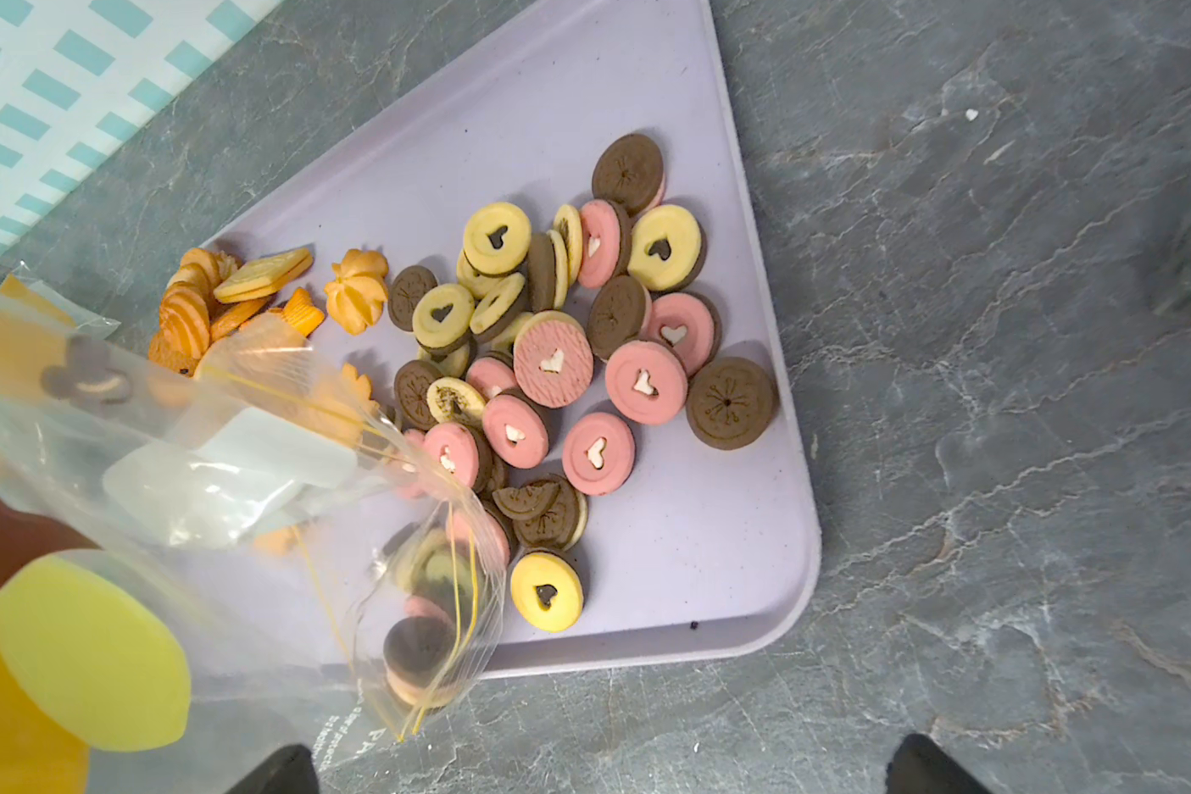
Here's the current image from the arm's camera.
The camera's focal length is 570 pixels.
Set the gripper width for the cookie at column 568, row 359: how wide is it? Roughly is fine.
About 3 centimetres across.
